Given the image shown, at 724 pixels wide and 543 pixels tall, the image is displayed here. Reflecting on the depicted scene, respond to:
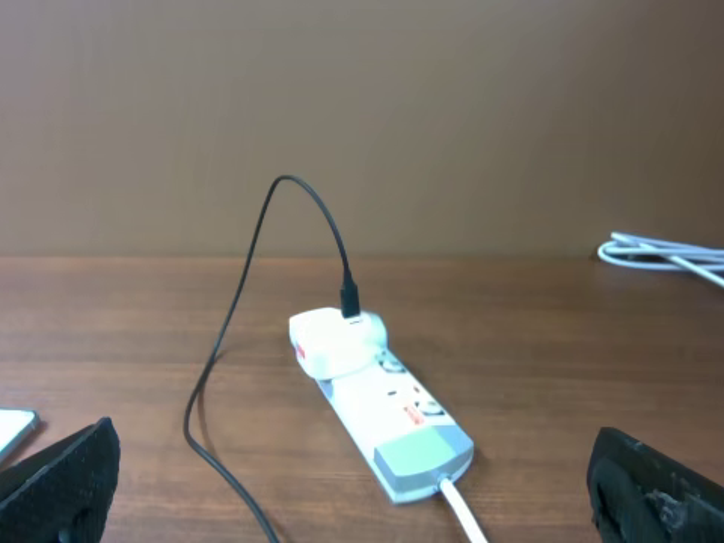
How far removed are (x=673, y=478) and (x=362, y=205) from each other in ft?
1.891

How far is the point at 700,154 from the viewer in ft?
2.004

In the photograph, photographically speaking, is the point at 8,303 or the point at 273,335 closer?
the point at 273,335

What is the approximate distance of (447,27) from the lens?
0.546 metres

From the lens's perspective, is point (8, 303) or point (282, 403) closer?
point (282, 403)

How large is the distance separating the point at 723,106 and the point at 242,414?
643 mm

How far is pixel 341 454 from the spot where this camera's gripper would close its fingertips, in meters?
0.265

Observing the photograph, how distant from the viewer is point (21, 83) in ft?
1.854

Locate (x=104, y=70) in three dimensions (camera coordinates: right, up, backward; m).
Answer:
(-0.299, 0.234, -0.560)

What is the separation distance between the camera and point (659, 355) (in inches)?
17.90

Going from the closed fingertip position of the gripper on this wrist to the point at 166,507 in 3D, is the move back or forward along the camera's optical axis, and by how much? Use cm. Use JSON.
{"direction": "forward", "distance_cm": 20.6}

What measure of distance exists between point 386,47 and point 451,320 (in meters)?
0.315

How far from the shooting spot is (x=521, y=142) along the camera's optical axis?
1.978ft

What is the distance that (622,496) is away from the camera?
0.277 ft

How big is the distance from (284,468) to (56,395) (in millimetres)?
209

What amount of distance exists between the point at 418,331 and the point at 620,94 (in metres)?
0.377

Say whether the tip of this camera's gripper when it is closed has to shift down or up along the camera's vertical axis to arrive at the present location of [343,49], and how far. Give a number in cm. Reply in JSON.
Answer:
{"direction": "up", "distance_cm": 28.7}

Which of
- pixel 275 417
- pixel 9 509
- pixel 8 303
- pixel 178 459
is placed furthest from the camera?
pixel 8 303

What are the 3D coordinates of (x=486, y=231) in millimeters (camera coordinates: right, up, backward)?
(165, 53, -653)

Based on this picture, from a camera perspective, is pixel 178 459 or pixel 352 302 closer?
pixel 178 459

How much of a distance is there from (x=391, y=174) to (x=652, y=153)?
0.325m

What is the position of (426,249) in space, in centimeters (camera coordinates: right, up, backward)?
(8.6, 2.9, -66.3)

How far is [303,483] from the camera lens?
319 millimetres

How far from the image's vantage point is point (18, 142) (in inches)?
23.41

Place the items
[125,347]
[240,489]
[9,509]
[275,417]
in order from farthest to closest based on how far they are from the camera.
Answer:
1. [125,347]
2. [275,417]
3. [240,489]
4. [9,509]

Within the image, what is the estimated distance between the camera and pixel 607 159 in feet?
2.010

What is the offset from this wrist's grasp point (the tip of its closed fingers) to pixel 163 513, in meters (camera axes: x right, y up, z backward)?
(-0.120, -0.114, -0.202)
